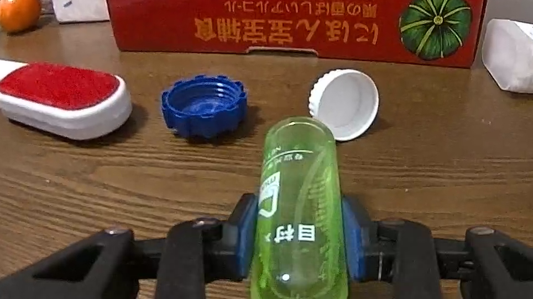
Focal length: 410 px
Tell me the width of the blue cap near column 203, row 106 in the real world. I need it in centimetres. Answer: 5.1
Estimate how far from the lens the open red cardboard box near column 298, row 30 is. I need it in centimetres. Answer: 32.6
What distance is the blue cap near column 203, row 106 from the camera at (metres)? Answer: 0.249
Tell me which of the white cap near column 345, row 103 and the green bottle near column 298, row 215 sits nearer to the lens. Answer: green bottle
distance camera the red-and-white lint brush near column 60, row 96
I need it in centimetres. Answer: 23.7
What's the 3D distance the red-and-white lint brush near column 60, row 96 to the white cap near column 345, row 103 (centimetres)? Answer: 18.3
